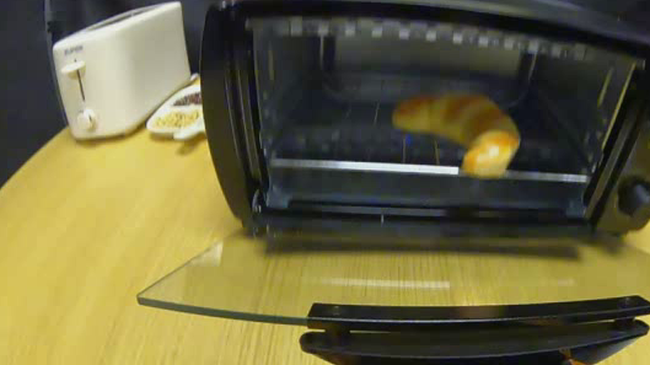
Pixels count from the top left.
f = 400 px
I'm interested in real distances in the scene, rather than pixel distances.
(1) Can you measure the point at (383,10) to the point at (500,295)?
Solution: Roughly 222 mm.
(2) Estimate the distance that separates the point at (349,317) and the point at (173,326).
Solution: Roughly 175 mm.
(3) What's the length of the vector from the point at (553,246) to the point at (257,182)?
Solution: Roughly 240 mm.
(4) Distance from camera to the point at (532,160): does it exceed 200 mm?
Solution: Yep.
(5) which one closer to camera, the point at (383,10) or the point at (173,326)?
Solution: The point at (383,10).
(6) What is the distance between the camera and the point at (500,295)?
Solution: Roughly 240 mm.
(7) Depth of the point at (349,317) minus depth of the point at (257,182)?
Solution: Roughly -159 mm.
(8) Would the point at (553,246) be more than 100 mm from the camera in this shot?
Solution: Yep.
